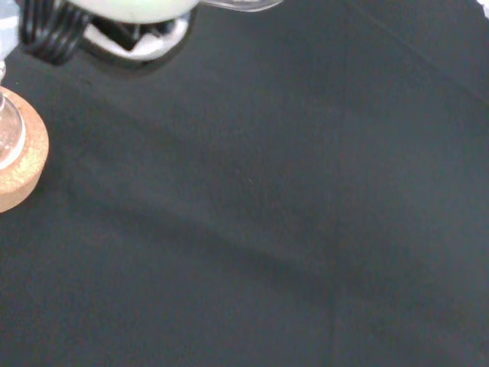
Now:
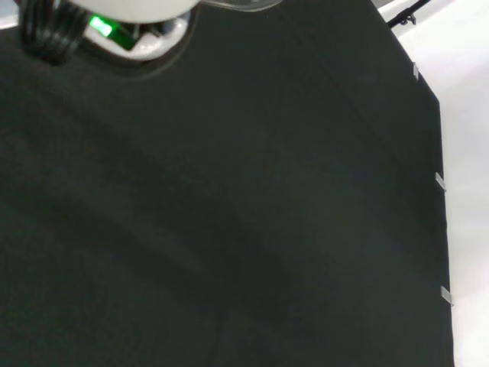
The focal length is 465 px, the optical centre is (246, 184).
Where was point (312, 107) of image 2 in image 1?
[379, 72]
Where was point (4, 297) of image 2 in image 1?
[106, 312]
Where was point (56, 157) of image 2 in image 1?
[130, 171]
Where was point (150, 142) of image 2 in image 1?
[216, 140]
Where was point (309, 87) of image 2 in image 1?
[372, 52]
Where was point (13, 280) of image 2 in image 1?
[112, 294]
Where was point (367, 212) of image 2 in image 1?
[468, 168]
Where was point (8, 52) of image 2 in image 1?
[65, 82]
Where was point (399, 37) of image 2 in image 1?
out of view
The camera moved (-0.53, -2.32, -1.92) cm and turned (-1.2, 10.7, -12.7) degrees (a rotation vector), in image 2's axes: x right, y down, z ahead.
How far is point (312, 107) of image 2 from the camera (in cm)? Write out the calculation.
In image 1: (379, 72)
Lens distortion: small
Without the rotation = (379, 72) rotated by (1.2, -10.7, 12.7) degrees = (311, 88)
Shift in y = 88 - 107 = -19 px
Pixels from centre = 88 - 184 = -96 px
Depth = (focal length · move down - pixels from centre · move ahead) / shift = (465 · (-2.32) - (-96) · (-1.92)) / (-19) = (-1078.8 - 184.32) / (-19) = -1263.12 / (-19) = 66.5 cm
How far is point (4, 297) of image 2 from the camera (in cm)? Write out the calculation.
In image 1: (106, 312)
Lens distortion: small
Without the rotation = (106, 312) rotated by (1.2, -10.7, 12.7) degrees = (-21, 265)
Shift in y = 265 - 297 = -32 px
Pixels from centre = 265 - 184 = 81 px
Depth = (focal length · move down - pixels from centre · move ahead) / shift = (465 · (-2.32) - 81 · (-1.92)) / (-32) = (-1078.8 - (-155.52)) / (-32) = -923.28 / (-32) = 28.9 cm
